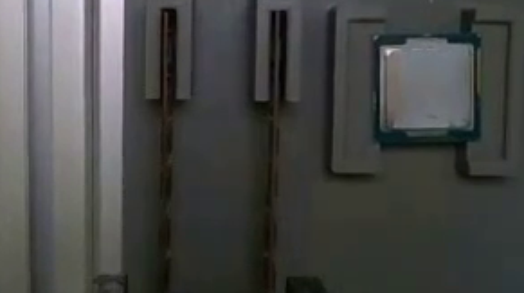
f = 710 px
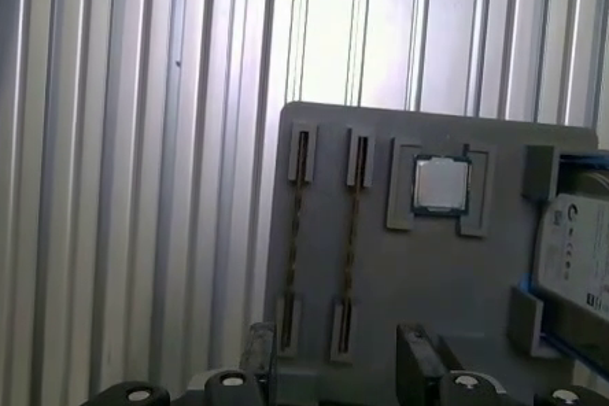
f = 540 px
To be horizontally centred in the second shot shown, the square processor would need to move left.
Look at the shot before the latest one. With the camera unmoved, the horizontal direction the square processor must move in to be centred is left.
